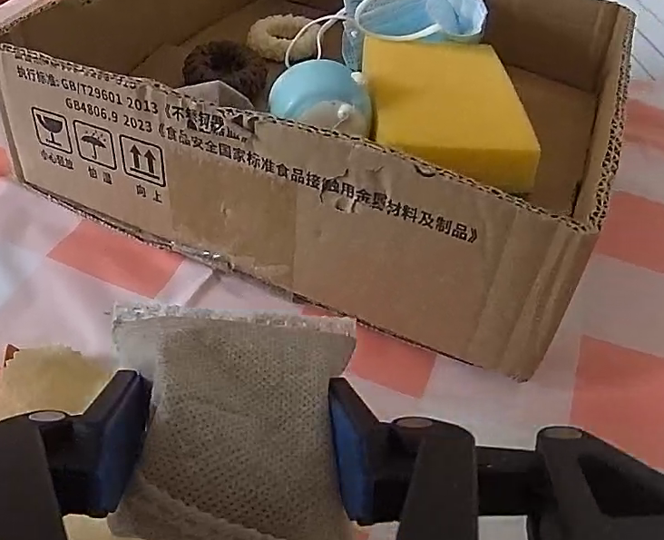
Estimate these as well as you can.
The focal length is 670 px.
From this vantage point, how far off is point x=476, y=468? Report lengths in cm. 8.8 cm.
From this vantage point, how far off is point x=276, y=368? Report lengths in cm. 12.9 cm.
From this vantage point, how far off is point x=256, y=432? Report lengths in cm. 12.1 cm.
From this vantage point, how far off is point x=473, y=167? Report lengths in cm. 27.7 cm.
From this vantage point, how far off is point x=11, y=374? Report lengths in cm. 21.0 cm.
